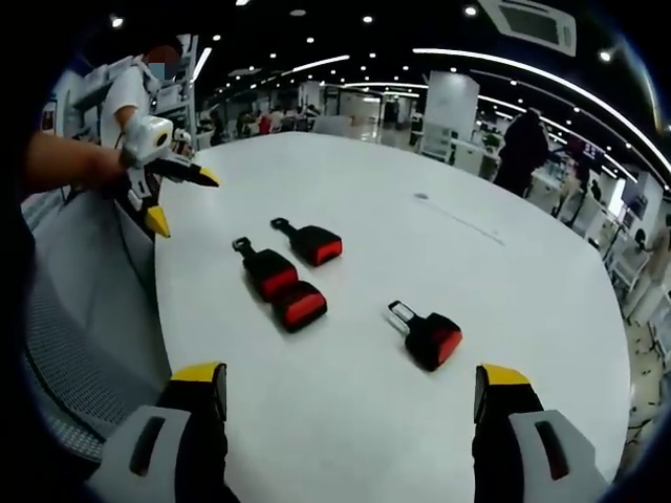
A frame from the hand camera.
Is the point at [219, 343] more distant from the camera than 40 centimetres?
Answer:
nope
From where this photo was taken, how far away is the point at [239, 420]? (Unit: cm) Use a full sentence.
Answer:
The point at [239, 420] is at a depth of 14.4 centimetres.
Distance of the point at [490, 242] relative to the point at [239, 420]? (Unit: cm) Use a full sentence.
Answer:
The vector from the point at [239, 420] to the point at [490, 242] has a length of 51.2 centimetres.
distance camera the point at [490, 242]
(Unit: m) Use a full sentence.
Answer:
The point at [490, 242] is at a depth of 0.399 metres.
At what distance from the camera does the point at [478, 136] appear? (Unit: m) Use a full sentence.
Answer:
The z-distance from the camera to the point at [478, 136] is 3.748 metres.
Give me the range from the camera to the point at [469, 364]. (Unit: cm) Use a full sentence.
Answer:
Measured from the camera, the point at [469, 364] is 19.8 centimetres away.
